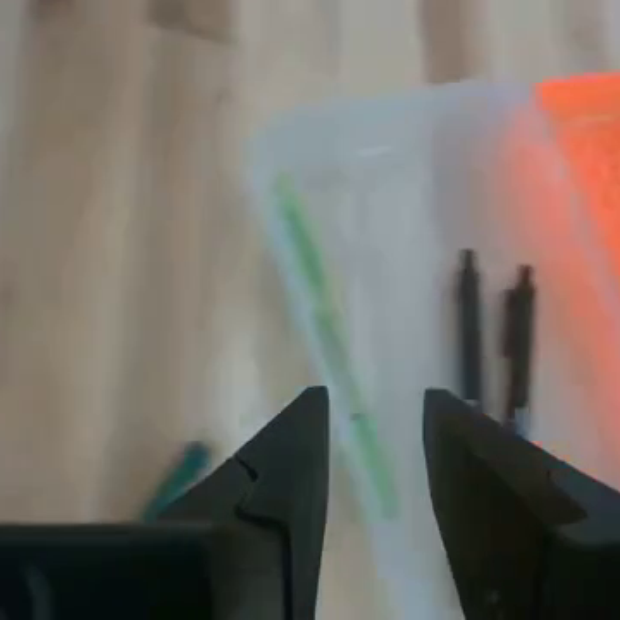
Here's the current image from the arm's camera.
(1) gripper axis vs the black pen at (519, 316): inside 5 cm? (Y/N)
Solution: N
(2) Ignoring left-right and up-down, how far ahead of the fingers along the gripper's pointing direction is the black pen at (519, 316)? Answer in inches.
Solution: Still 5.1 in.
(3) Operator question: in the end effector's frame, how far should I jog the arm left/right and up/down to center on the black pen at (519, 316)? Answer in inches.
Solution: Shift 2.9 in to the right and 1.2 in down.
